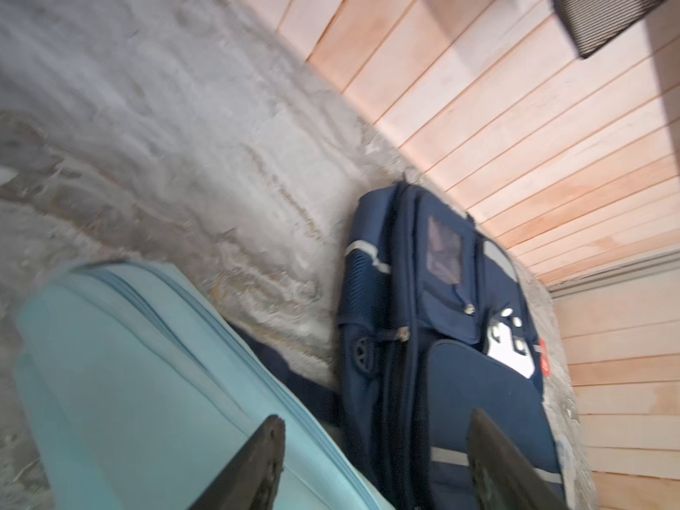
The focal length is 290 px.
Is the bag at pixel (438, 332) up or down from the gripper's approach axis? down
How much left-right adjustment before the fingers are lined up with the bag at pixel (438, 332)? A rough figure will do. 7cm right
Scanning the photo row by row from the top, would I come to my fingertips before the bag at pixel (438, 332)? no
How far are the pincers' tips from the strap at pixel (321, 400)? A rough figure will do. 18cm
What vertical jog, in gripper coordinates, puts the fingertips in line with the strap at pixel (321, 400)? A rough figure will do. 13cm down
